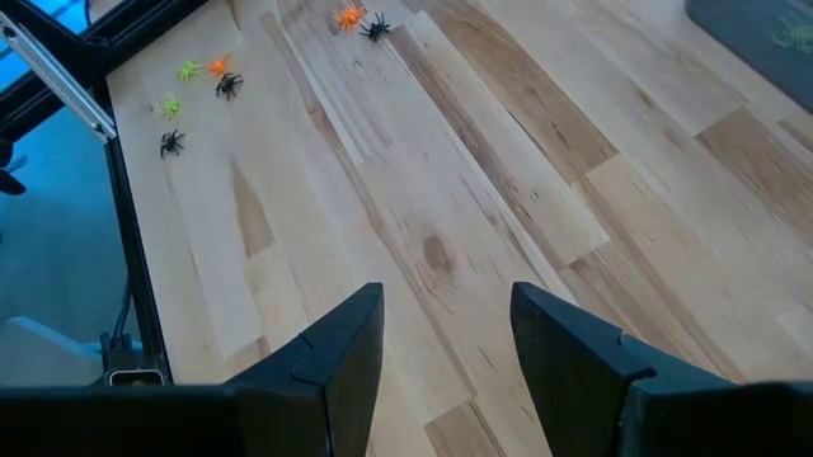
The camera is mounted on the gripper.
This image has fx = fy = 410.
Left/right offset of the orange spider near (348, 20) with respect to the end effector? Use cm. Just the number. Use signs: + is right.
-7.8

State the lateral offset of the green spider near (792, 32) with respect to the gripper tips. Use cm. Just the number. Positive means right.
24.8

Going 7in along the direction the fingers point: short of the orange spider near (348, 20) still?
yes

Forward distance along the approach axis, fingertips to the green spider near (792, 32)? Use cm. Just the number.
21.5

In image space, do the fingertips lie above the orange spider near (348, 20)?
no

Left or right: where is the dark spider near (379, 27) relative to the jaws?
left

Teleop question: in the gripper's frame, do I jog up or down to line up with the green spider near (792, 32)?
up

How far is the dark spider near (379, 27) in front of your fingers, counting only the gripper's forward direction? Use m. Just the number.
0.355

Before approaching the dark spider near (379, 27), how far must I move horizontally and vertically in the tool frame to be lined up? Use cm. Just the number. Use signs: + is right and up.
(-4.6, 10.0)

